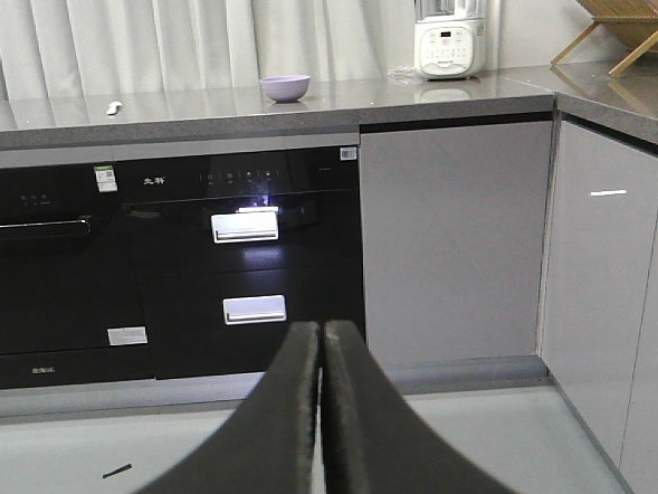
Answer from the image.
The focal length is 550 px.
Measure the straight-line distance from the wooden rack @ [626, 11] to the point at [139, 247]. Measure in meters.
1.42 m

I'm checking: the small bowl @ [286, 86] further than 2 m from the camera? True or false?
False

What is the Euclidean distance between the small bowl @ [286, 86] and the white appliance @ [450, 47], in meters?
0.52 m

